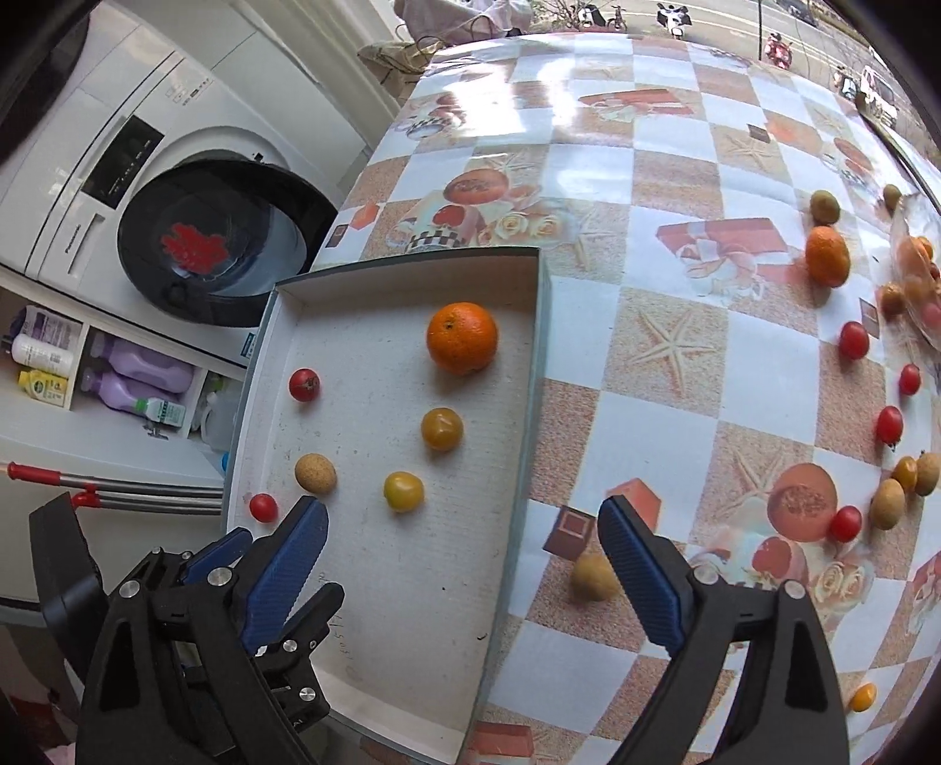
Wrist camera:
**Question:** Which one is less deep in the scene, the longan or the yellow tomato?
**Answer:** longan

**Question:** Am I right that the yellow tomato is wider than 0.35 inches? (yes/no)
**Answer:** Yes.

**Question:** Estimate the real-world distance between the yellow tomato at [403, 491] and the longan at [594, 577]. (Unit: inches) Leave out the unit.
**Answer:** 4.1

